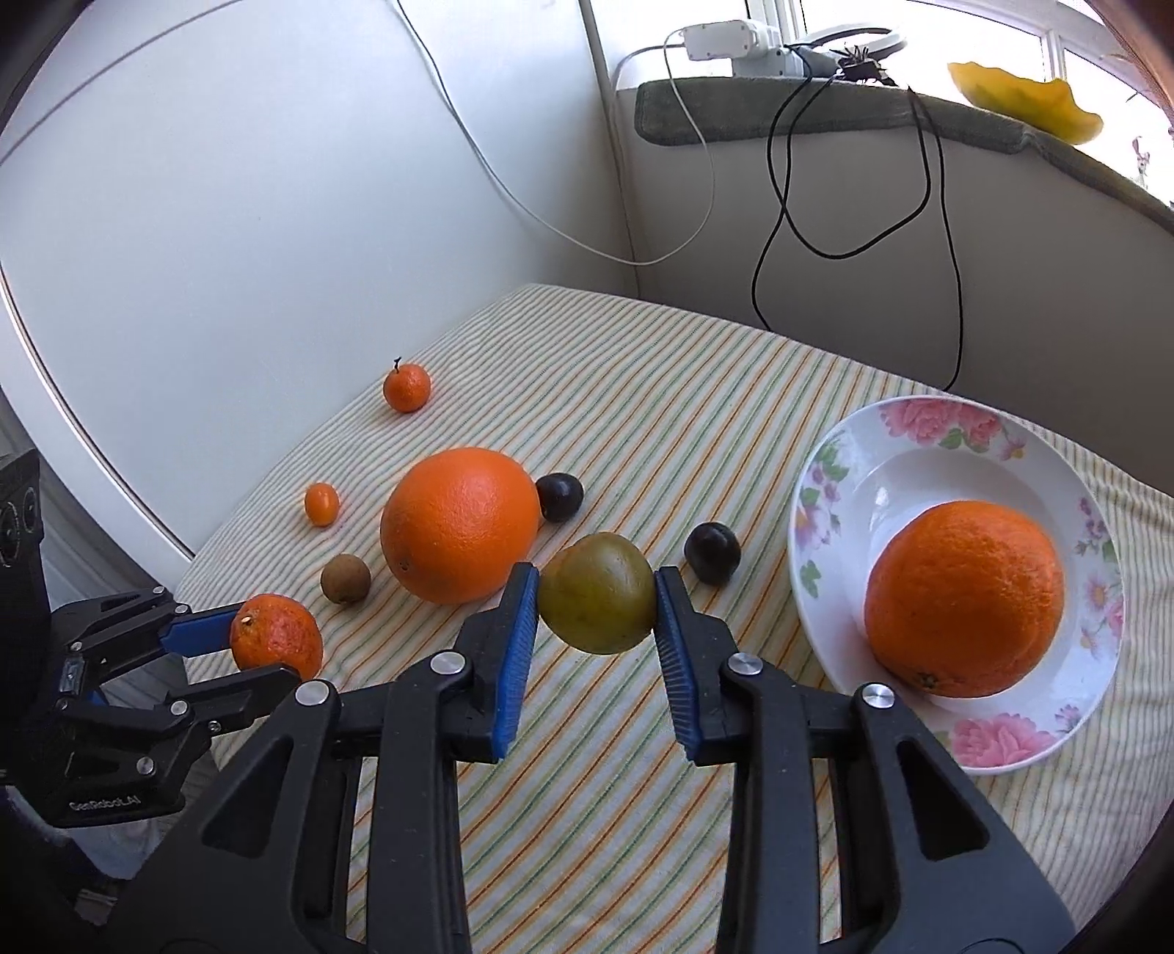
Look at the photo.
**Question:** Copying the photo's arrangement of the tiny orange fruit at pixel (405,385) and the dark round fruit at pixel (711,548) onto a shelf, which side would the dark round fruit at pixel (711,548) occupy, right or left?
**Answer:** Right.

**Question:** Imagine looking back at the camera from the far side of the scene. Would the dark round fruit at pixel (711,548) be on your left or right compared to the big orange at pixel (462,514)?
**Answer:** Left.

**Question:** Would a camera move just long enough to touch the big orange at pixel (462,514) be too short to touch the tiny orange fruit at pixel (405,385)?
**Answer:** Yes.

